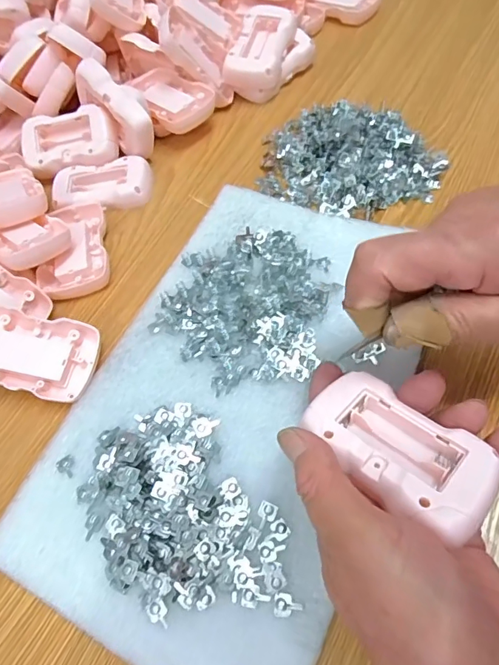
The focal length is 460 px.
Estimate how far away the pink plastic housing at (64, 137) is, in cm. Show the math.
Edge pixels: (21, 153), (116, 130)
Actual span: about 8.7 cm
Apparent span = sqrt((116 - 21)^2 + (153 - 130)^2) = 98 px
Distance = focal length * actual span / apparent span = 460 * 8.7 / 98 = 40.8 cm
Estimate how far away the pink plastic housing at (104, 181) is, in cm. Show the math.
Edge pixels: (53, 182), (153, 182)
Actual span: about 8.6 cm
Apparent span = 153 - 53 = 100 px
Distance = focal length * actual span / apparent span = 460 * 8.6 / 100 = 39.6 cm
